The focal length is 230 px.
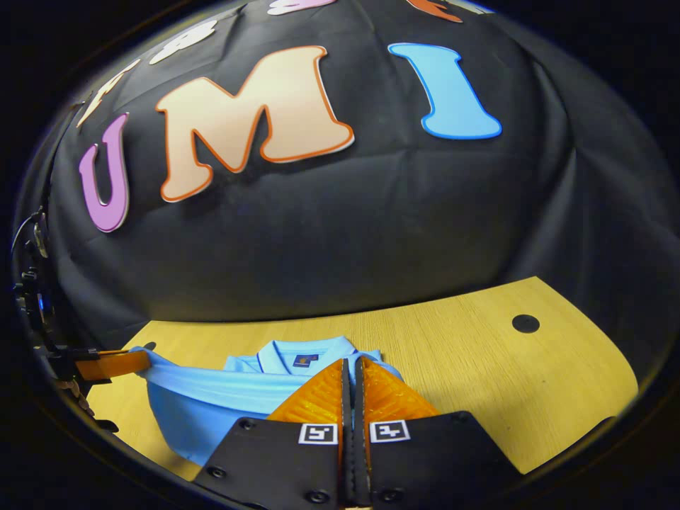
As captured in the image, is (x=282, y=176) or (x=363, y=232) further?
(x=363, y=232)

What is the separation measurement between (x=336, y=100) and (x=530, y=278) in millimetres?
571

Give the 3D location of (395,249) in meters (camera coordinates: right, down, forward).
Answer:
(0.095, -0.011, 0.379)

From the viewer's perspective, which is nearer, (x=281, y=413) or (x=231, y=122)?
(x=281, y=413)

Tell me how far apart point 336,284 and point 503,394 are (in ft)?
1.123

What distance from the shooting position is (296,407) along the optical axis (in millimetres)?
79

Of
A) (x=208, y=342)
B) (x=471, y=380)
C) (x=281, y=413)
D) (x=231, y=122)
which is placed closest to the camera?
(x=281, y=413)

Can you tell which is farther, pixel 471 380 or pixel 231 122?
pixel 231 122

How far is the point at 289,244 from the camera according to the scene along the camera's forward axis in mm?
370

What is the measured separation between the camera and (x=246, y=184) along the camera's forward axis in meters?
0.323

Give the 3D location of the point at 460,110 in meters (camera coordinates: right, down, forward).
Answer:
(0.209, -0.295, 0.279)

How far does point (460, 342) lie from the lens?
0.290 meters

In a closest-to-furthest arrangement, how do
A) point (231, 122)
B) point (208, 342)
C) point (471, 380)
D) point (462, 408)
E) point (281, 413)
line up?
point (281, 413)
point (462, 408)
point (471, 380)
point (231, 122)
point (208, 342)

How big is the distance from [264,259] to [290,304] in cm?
11.6

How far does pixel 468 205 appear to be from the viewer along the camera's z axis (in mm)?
348

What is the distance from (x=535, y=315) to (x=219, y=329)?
2.114ft

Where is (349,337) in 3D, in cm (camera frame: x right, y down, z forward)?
(1.5, 16.2, 36.7)

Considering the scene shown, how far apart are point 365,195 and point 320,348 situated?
29.7 cm

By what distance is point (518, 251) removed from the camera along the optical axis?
400 millimetres

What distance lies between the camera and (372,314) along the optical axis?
0.418m

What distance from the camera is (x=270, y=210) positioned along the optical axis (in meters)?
0.344

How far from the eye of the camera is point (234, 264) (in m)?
0.382

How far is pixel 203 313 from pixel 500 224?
0.675 meters
